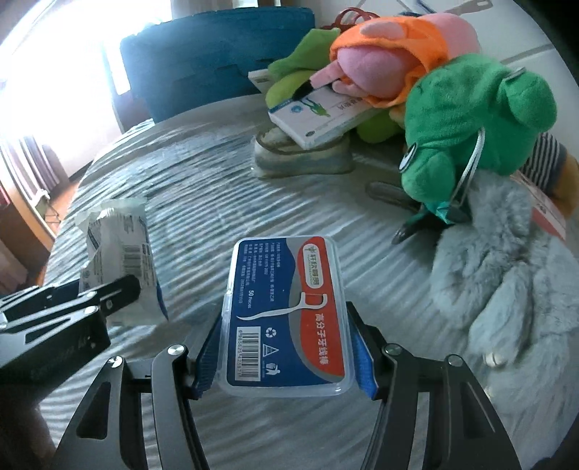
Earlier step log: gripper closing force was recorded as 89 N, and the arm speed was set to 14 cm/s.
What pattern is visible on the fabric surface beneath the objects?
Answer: Grey and white stripes.
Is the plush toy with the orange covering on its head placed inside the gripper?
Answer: No, that plush toy lies in the pile in the background.
Along the viewing direction, how far away is point (115,114)? Give it in cm. A rough figure will do. Tell me briefly.
Answer: Roughly 116 centimetres from the viewpoint.
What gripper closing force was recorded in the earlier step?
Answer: 89 N.
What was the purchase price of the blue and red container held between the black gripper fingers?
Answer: The price cannot be determined from the photo.
